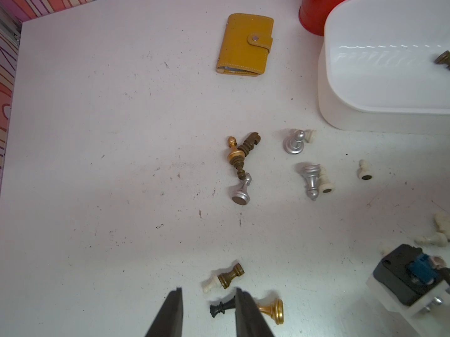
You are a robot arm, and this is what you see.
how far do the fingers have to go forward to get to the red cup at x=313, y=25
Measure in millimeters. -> The red cup at x=313, y=25 is 350 millimeters ahead.
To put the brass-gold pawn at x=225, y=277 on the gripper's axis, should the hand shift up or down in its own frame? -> You'd move down.
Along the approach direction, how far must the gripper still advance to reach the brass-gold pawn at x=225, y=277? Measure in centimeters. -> It's 11.8 centimeters.
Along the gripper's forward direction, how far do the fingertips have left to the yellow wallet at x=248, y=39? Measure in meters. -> Looks like 0.341 meters.
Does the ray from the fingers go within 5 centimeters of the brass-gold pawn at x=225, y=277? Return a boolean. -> false
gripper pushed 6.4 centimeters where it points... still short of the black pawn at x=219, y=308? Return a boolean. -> true
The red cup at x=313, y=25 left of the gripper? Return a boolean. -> false
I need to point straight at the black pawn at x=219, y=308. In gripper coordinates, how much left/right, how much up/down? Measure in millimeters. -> To center the black pawn at x=219, y=308 on the tool axis, the gripper moves 15 millimeters to the right and 147 millimeters down.
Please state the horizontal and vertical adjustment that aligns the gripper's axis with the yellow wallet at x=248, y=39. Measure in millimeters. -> You'd move 68 millimeters to the right and 130 millimeters up.
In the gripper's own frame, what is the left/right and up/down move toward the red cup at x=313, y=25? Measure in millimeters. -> To center the red cup at x=313, y=25 on the tool axis, the gripper moves 173 millimeters to the right and 150 millimeters up.
